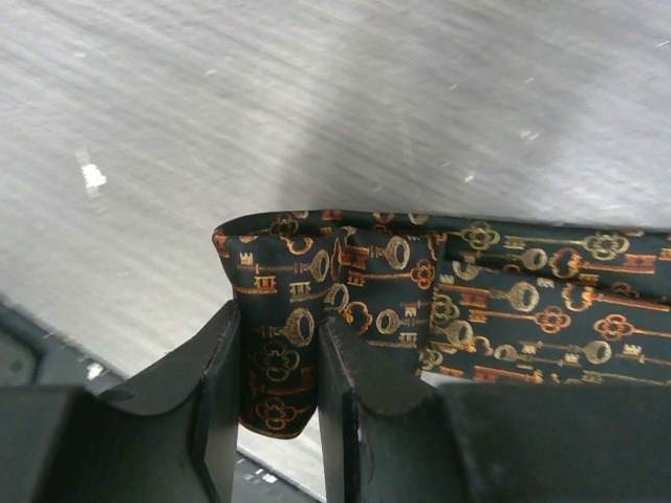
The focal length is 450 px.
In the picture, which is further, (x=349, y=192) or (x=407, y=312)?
(x=349, y=192)

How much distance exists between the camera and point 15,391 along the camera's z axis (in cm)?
3.1

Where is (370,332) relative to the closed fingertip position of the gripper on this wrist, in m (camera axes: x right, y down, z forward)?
(0.031, 0.008, 0.007)

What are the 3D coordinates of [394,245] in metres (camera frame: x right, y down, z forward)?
(0.019, -0.002, 0.155)

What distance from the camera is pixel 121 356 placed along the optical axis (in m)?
0.233

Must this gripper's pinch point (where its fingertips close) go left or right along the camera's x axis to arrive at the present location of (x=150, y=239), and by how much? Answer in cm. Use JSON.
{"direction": "left", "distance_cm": 6.9}

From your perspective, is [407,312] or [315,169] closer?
[407,312]

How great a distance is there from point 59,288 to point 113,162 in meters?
0.083

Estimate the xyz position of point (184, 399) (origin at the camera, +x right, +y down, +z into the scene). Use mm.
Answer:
(-23, 22, 66)

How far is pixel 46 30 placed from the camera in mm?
187

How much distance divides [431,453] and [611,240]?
14.7 cm

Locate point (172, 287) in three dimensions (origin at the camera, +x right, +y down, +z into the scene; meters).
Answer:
(-0.079, 0.017, 0.212)

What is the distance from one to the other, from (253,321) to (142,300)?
0.122 meters

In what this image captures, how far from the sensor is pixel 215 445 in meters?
0.081

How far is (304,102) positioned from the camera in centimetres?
17.3

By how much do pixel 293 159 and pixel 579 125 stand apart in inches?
3.89

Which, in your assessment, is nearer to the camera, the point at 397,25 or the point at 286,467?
the point at 397,25

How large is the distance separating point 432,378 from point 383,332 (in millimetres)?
49

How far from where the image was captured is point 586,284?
166 millimetres

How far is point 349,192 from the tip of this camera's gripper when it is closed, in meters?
0.058

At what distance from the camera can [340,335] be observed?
0.109 m

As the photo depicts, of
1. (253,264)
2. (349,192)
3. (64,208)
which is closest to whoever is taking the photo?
(253,264)

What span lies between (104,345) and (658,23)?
26.5 cm

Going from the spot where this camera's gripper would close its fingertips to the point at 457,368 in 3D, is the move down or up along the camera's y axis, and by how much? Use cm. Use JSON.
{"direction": "down", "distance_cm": 2.6}

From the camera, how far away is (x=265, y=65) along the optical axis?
172mm

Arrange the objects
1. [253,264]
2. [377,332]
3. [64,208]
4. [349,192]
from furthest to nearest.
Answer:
[64,208]
[349,192]
[377,332]
[253,264]

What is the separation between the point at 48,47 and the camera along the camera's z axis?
18.9 cm
